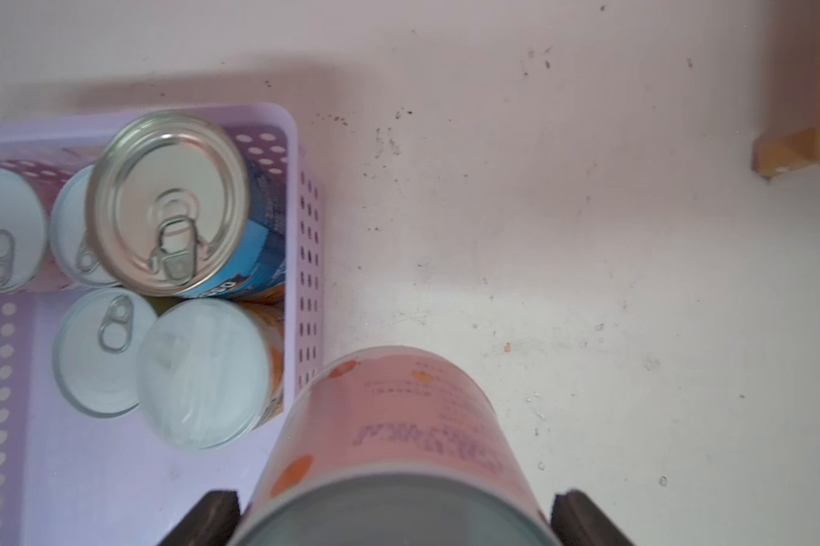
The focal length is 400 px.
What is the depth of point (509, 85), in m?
0.297
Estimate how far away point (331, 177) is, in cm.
30.6
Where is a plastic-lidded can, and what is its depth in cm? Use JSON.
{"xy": [209, 361], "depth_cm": 21.5}
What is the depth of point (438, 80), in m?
0.303
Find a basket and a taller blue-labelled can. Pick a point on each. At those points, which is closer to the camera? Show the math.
Basket: at (30, 498), depth ≈ 31.2 cm
Taller blue-labelled can: at (185, 212), depth ≈ 20.0 cm
Comparison: 20.0 < 31.2
Closer: taller blue-labelled can
